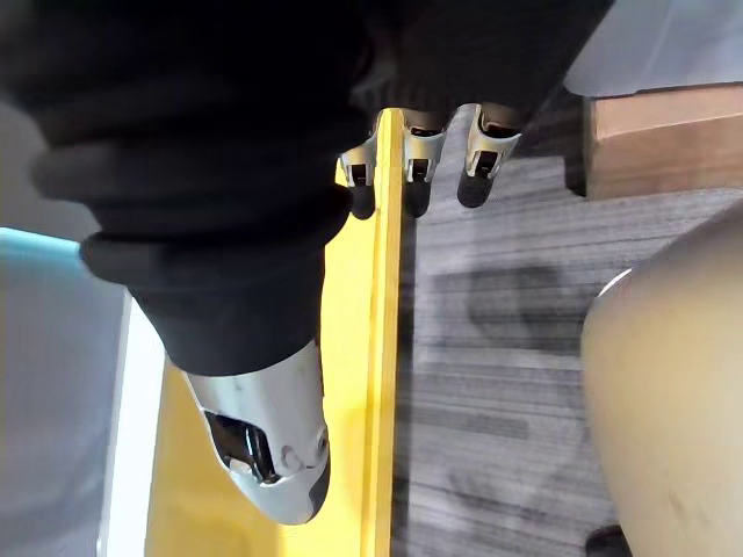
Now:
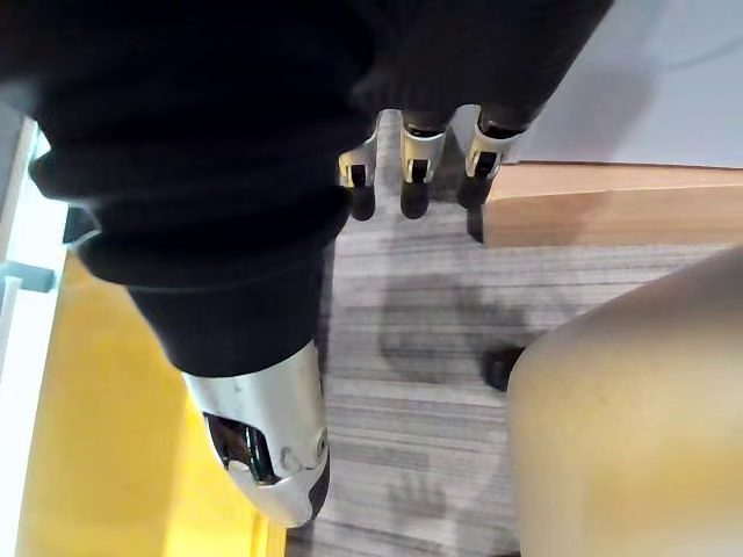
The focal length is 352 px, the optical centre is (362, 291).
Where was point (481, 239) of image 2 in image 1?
[583, 192]
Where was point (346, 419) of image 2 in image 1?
[438, 386]
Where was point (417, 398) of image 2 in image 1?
[513, 365]
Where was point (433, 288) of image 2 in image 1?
[526, 250]
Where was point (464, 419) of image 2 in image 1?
[568, 385]
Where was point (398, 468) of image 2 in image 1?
[496, 435]
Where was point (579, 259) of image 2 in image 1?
[705, 204]
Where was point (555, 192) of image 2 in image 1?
[688, 115]
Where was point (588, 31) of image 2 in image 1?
on the gripper
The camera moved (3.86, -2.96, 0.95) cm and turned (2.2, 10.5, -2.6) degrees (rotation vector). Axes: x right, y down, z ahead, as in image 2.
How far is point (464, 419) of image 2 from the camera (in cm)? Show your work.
Match in image 1: (568, 385)
Lens distortion: small
With the camera's turn undone = (568, 385) rotated by (-2.2, -10.5, 2.6) degrees = (486, 399)
Parallax in x = 486 - 464 = 22 px
Pixels from centre = 486 - 362 = 124 px
Depth = (focal length · move right - pixels from centre · move ahead) / parallax = (352 · 3.86 - 124 · 0.95) / 22 = (1358.72 - 117.8) / 22 = 1240.92 / 22 = 56.4 cm
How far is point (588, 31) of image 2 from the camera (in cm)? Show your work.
Match in image 1: it moves with the camera, so can't triangulate
Estimated depth ≈ 6.4 cm
